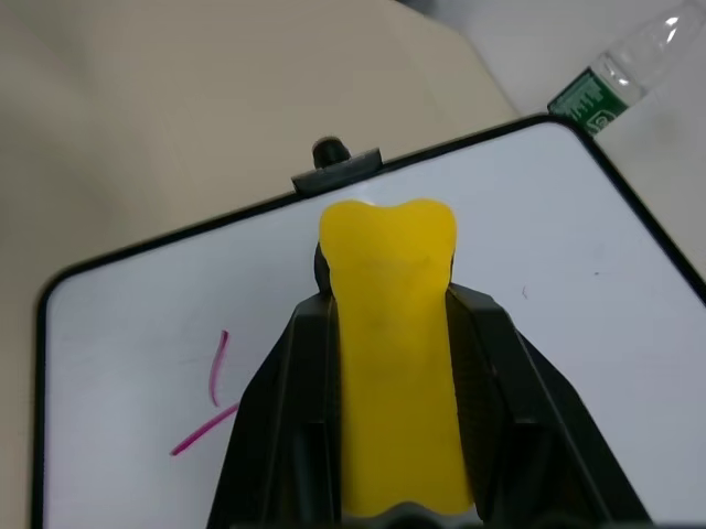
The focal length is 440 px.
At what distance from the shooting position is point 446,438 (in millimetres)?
83

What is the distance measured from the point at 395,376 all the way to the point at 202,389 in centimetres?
5.3

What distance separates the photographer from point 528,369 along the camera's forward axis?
0.07 metres

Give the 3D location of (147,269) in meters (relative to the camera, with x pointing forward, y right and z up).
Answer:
(0.122, -0.056, -0.001)

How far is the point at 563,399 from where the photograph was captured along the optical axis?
0.07m

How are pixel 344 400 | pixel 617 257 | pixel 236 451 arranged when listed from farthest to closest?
pixel 617 257 > pixel 344 400 > pixel 236 451

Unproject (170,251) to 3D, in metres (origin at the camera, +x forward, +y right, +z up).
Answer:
(0.124, -0.051, 0.004)

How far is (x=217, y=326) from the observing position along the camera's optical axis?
116mm

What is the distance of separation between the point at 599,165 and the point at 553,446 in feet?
0.32

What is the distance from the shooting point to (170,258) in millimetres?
124

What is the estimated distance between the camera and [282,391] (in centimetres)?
6.6

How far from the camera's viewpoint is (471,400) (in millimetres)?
76

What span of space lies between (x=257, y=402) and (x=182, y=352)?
5.6 cm

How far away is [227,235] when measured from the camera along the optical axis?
0.417 ft

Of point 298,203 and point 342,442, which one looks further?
point 298,203

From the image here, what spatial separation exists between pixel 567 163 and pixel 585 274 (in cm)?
3.6

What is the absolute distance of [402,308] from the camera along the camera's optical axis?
0.09 meters

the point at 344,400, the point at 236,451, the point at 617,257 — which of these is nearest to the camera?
the point at 236,451

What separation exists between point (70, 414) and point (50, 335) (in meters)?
0.02

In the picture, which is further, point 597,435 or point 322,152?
point 322,152

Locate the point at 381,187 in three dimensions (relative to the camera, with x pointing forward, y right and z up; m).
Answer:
(0.132, 0.010, 0.023)

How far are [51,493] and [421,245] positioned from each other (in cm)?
10.4
